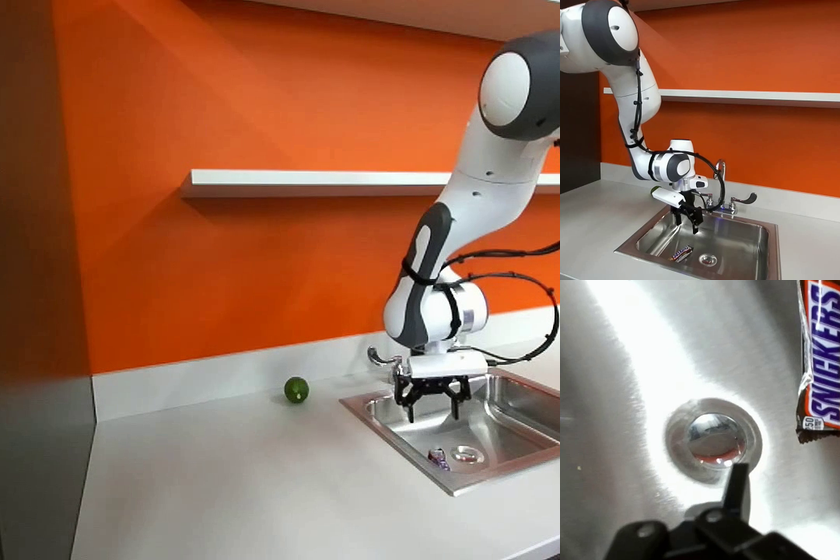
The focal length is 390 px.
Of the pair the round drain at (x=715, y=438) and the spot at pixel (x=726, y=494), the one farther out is the round drain at (x=715, y=438).
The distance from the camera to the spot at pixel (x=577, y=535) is 30.7 centimetres.
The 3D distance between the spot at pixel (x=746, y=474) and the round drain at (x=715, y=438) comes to 12.0 centimetres.
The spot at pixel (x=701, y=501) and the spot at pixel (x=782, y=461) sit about 7.1 centimetres from each other.
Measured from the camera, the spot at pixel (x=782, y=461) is 24.9 centimetres away.
